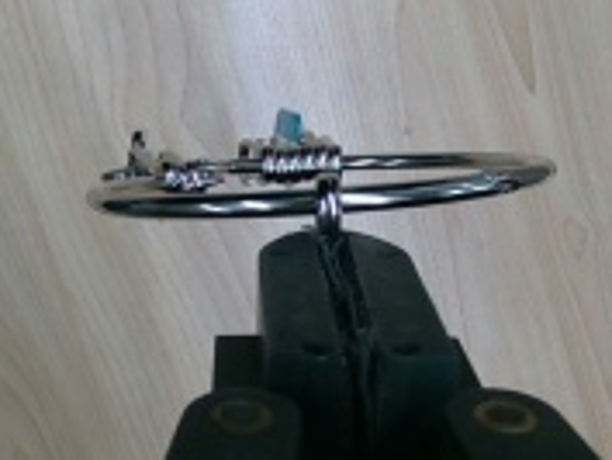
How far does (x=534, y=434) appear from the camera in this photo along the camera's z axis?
70 millimetres

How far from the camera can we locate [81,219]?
323 mm

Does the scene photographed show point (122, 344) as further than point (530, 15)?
No

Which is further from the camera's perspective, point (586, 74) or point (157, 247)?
point (586, 74)

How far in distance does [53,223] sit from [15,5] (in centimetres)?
9.3

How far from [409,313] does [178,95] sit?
0.256m

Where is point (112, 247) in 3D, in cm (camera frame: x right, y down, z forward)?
(-8.6, 0.8, 32.7)

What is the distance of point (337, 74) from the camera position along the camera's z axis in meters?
0.339

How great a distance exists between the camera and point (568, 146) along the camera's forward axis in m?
0.366

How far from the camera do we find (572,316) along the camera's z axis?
1.234 ft

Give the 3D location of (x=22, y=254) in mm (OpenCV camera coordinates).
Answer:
(-123, 11, 319)

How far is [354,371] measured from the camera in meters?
0.084

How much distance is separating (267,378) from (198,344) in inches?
10.42

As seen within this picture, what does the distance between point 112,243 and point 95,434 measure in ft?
0.287

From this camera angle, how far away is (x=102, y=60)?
318 millimetres

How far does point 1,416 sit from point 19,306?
5.1cm

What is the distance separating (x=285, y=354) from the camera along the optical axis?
0.081m

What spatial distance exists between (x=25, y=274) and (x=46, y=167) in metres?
0.048

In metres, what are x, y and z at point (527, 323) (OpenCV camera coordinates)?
(0.107, 0.046, 0.372)

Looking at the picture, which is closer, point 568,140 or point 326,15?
point 326,15

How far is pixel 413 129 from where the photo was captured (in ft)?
1.146
